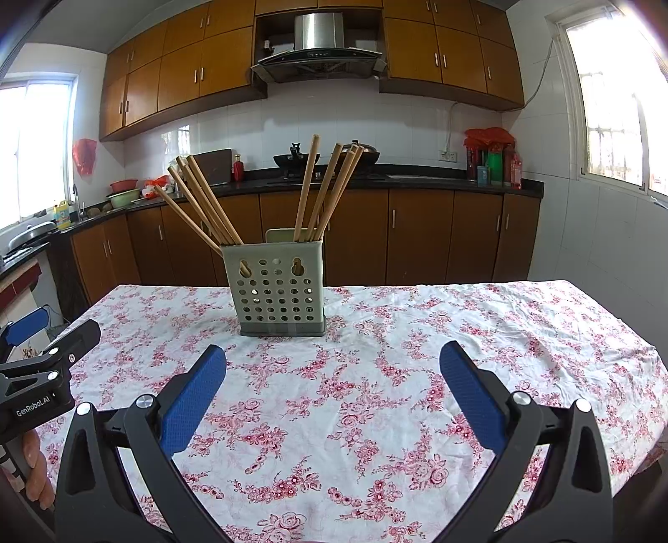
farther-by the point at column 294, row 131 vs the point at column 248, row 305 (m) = 1.39
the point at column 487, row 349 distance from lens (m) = 0.31
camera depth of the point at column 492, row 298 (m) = 0.43
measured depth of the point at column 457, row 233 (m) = 1.44
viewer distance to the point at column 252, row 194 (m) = 1.39
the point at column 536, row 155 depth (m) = 1.28
